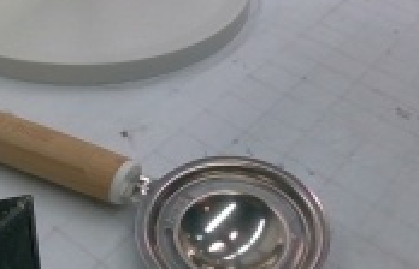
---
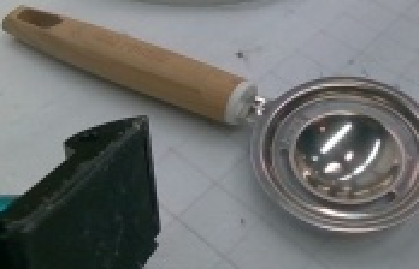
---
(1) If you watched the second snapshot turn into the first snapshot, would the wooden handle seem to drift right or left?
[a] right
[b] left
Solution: b
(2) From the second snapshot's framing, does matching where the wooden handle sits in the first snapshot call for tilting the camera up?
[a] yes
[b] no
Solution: a
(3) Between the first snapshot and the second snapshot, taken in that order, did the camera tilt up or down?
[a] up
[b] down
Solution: b
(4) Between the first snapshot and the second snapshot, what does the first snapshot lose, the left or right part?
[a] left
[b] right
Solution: a
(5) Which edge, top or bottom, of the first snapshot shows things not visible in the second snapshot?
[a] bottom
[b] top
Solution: b
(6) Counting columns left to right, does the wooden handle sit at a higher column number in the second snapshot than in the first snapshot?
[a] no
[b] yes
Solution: b
